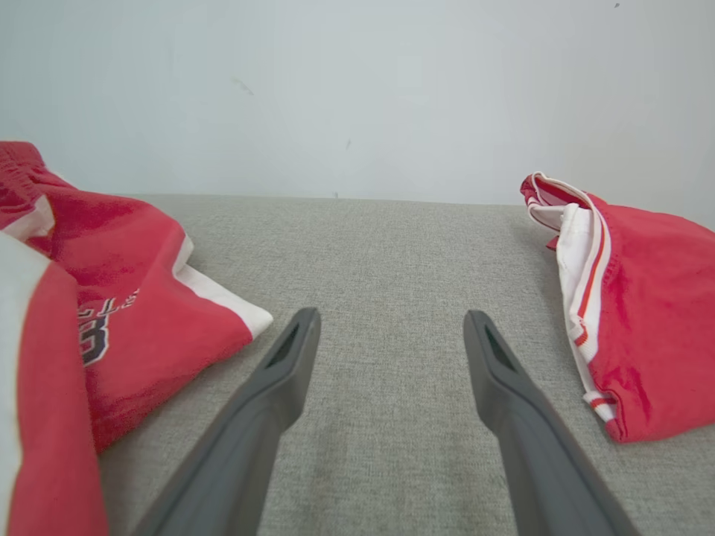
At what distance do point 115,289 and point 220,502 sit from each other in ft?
0.563

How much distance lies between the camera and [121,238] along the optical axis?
0.222m

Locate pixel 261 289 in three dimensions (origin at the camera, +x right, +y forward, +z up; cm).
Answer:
(-6.0, 24.1, -1.3)

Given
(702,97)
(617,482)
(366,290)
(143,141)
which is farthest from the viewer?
(143,141)

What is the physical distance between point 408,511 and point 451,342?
83 millimetres

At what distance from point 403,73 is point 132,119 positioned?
447mm

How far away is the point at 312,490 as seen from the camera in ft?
0.470

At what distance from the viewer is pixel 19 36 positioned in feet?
1.899

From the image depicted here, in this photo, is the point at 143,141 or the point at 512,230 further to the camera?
the point at 143,141

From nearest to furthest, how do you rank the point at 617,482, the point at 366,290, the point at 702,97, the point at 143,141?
1. the point at 617,482
2. the point at 366,290
3. the point at 702,97
4. the point at 143,141

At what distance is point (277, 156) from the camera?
0.628m

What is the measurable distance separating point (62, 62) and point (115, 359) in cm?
66.4

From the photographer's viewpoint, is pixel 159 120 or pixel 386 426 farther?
pixel 159 120

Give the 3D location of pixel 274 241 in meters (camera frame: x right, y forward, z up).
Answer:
(-0.063, 0.290, 0.020)

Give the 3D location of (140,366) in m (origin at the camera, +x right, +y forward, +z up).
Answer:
(-0.090, 0.162, -0.041)

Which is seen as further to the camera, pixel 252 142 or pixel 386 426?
pixel 252 142

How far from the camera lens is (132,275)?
20.7cm

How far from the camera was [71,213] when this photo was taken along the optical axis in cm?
22.3

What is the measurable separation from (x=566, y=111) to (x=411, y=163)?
243mm

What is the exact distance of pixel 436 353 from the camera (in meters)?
0.185

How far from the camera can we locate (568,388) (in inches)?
6.46

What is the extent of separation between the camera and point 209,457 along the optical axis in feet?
0.221

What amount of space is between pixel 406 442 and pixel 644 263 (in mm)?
171
